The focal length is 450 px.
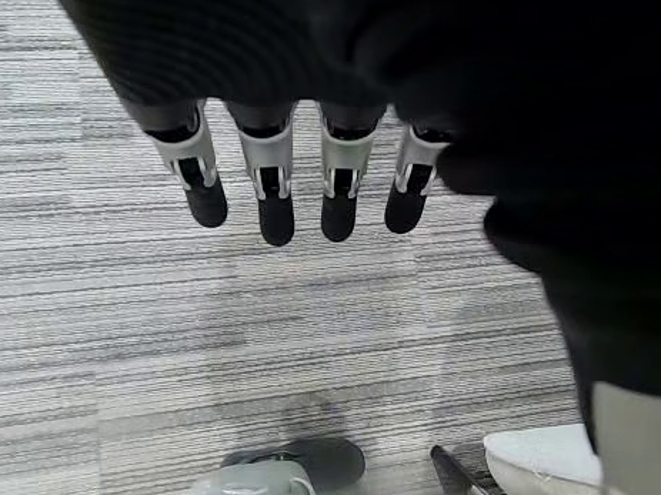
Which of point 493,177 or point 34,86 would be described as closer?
point 493,177

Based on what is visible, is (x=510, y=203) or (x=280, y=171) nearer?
(x=510, y=203)

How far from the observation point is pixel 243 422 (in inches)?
21.15

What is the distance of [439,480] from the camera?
0.56 meters

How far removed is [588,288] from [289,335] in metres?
0.53

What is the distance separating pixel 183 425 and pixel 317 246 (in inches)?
11.54

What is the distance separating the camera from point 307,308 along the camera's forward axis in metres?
0.59

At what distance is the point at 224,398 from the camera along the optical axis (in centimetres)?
54.2

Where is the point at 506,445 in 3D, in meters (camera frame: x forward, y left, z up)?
(0.511, -0.201, -0.229)

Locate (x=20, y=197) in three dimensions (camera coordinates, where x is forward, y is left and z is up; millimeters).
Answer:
(568, 404, 65)

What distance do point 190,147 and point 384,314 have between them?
0.51m

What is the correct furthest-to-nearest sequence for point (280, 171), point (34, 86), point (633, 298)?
point (34, 86)
point (280, 171)
point (633, 298)

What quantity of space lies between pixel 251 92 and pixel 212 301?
0.52 meters

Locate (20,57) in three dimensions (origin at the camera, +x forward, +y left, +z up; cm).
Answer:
(61.8, 42.7, 26.1)

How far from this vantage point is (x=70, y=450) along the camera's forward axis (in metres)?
0.50

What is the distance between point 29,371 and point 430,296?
0.53 meters

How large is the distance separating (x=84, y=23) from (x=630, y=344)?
94mm

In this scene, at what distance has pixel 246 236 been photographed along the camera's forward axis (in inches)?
23.94

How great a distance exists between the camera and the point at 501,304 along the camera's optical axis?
0.65 meters

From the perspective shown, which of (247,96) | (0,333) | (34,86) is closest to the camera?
(247,96)

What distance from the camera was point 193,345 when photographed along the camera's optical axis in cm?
55.3

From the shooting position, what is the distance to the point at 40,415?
501mm

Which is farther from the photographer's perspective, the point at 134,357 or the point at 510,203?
the point at 134,357
